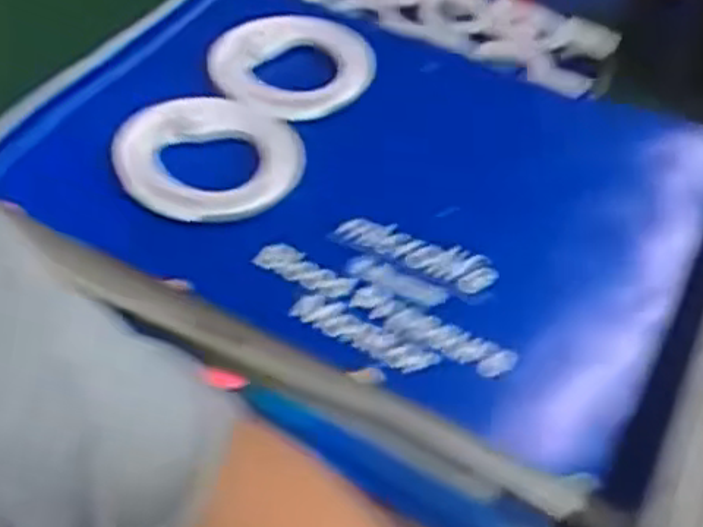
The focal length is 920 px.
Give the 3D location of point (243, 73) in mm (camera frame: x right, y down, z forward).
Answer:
(-93, -163, 792)

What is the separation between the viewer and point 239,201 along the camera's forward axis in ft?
2.186

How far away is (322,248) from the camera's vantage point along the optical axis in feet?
2.218

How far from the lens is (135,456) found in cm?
36.3

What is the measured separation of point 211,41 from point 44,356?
571 mm

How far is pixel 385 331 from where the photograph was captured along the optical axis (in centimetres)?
63.0

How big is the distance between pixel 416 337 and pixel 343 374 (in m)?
0.056

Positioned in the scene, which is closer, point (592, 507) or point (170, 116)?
point (592, 507)

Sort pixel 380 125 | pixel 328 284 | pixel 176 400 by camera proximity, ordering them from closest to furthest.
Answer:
pixel 176 400 < pixel 328 284 < pixel 380 125

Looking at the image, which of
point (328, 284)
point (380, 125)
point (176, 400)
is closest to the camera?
point (176, 400)

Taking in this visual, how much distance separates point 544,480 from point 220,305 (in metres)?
0.242

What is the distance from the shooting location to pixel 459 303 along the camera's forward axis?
0.657 m

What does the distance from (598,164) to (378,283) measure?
0.777 feet

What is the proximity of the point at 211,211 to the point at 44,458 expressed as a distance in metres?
0.356

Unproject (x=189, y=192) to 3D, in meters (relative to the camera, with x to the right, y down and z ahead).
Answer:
(-0.117, -0.051, 0.663)

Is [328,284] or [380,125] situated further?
[380,125]

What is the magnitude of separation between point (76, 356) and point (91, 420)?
1.01 inches

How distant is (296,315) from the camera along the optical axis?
0.629m

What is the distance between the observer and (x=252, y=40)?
0.808 metres

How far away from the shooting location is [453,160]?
797 mm

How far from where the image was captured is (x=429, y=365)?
24.40 inches

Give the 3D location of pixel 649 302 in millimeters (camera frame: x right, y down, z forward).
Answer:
(221, 29, 689)

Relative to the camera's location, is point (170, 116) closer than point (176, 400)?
No
